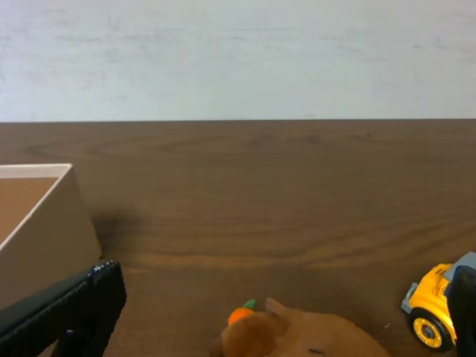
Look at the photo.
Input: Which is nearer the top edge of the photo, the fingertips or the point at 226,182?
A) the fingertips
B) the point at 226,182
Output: B
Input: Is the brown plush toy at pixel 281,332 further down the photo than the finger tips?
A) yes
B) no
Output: A
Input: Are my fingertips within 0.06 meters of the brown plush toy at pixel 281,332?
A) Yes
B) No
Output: B
